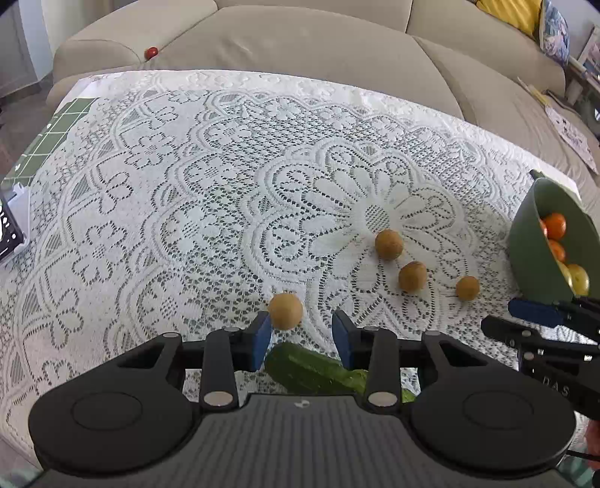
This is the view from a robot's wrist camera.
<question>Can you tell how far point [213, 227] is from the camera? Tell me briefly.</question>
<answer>Looking through the camera, point [213, 227] is about 24cm away.</answer>
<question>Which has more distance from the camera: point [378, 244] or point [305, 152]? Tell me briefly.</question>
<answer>Depth comparison of point [305, 152] and point [378, 244]: the farther is point [305, 152].</answer>
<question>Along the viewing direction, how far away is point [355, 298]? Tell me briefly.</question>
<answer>The camera is separated from point [355, 298] by 23cm.</answer>
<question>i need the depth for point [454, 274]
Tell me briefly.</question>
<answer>The distance from the camera to point [454, 274] is 25cm.</answer>
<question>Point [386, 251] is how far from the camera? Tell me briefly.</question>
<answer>Seen from the camera, point [386, 251] lies at a depth of 24cm.</answer>
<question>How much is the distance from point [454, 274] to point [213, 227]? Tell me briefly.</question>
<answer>Measured in 3D, the distance from point [454, 274] to point [213, 227] is 24cm.</answer>
